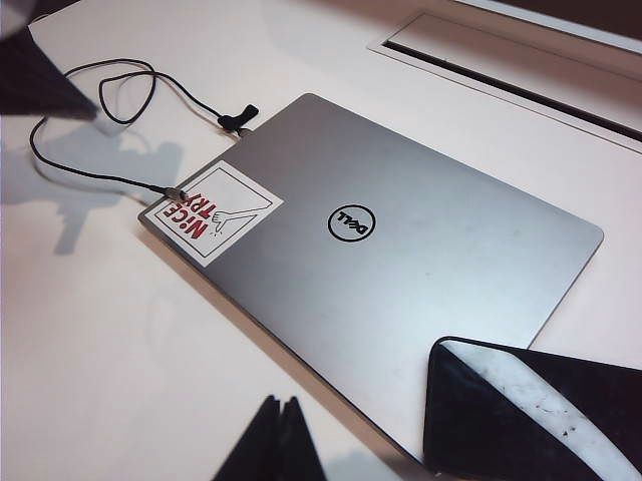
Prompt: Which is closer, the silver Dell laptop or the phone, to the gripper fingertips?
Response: phone

